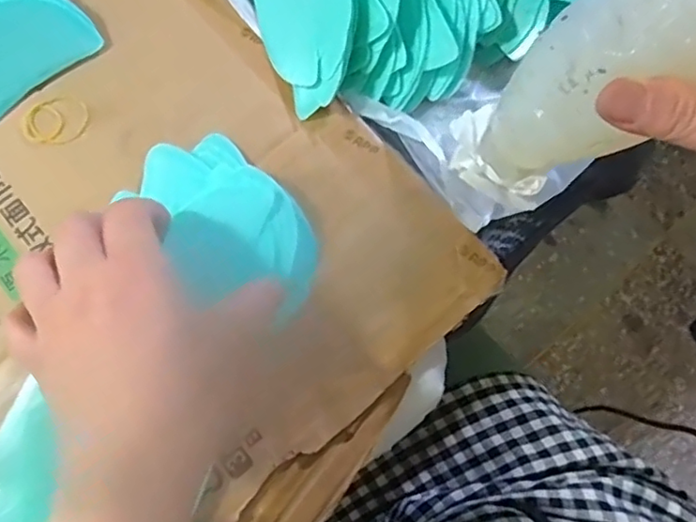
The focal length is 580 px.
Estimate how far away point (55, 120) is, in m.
0.355
